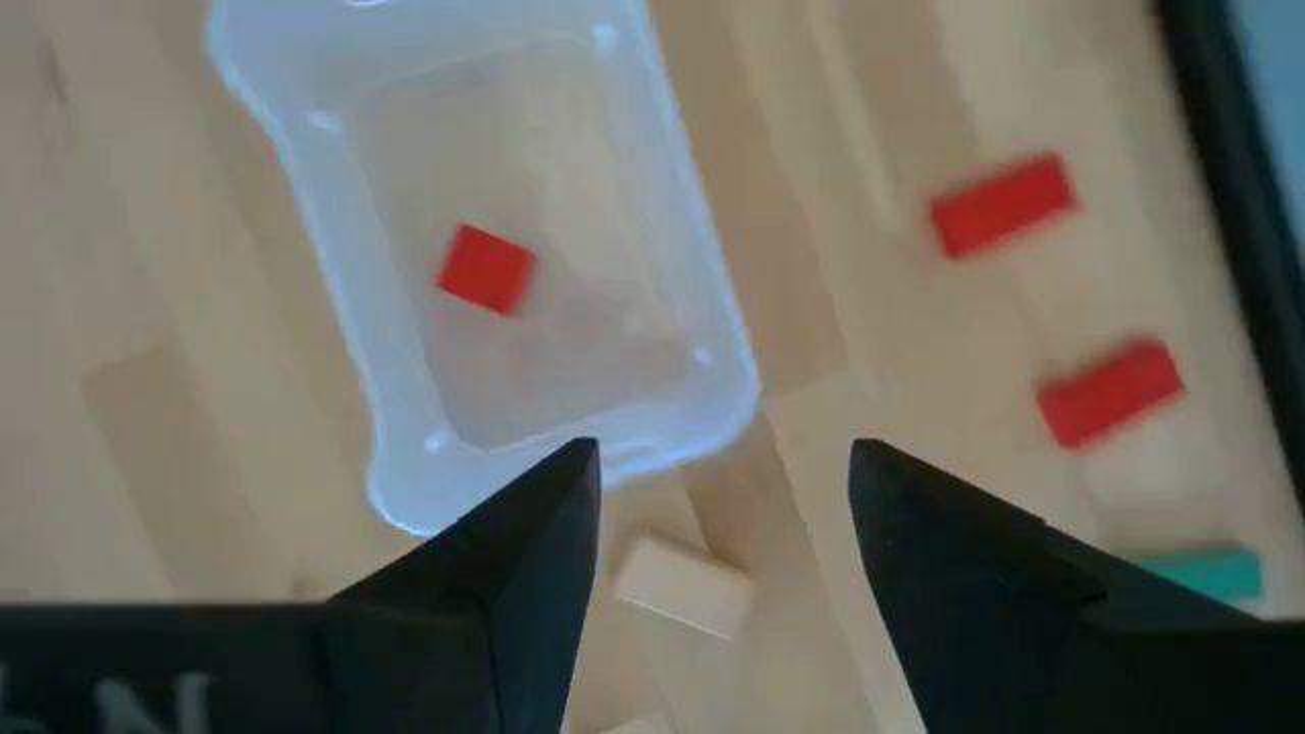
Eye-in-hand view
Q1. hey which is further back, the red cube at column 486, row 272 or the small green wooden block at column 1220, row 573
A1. small green wooden block

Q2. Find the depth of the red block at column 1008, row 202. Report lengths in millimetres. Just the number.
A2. 303

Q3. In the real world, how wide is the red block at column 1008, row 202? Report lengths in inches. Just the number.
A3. 1.1

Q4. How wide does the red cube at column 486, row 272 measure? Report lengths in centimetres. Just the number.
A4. 3.4

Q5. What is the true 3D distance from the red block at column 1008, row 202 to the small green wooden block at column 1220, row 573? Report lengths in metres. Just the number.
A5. 0.218

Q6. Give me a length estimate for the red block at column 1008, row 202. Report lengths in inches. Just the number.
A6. 2.6

